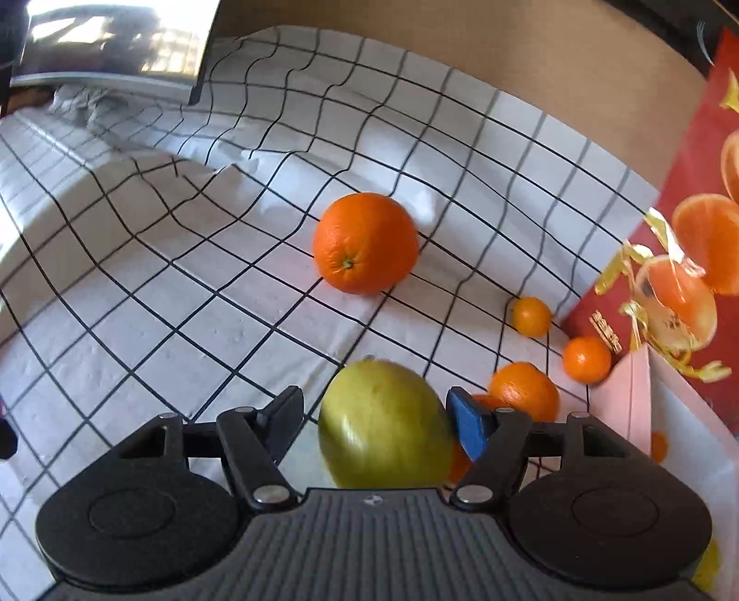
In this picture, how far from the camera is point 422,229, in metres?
It's roughly 0.264 metres from the lens.
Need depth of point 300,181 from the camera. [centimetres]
Around 26.8 centimetres.
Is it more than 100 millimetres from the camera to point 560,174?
yes
